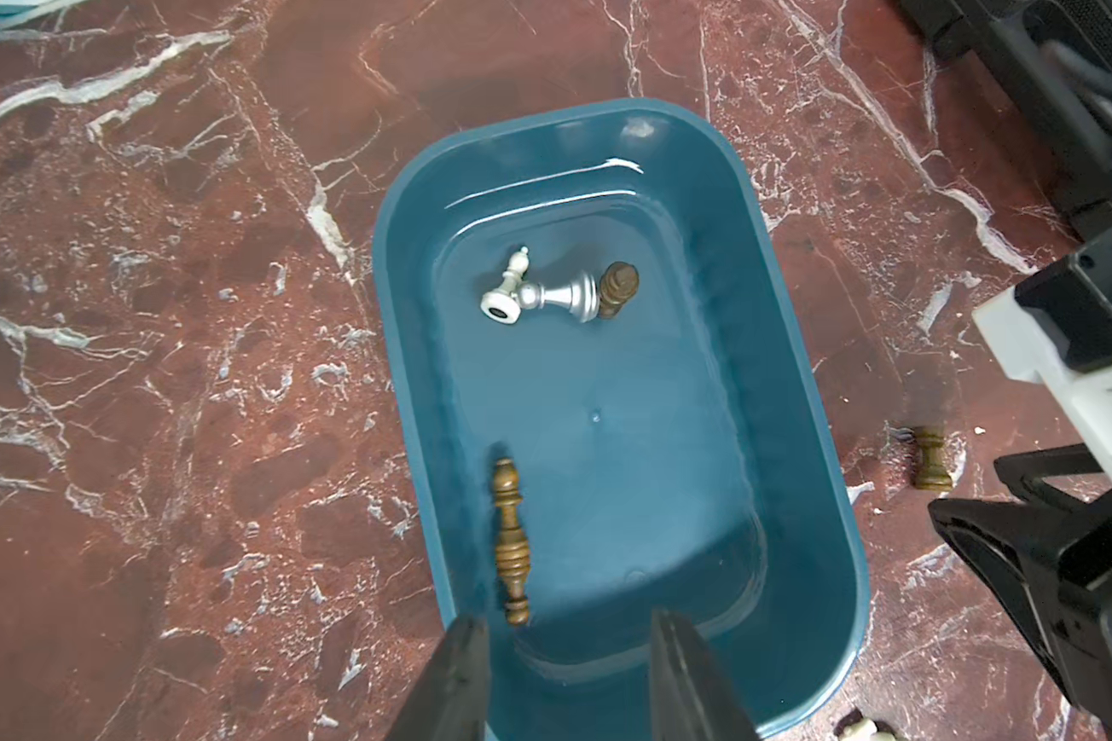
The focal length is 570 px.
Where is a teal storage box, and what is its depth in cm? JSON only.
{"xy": [636, 478], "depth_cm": 28.7}
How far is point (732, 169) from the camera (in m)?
0.254
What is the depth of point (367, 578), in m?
0.269
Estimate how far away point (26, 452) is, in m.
0.262
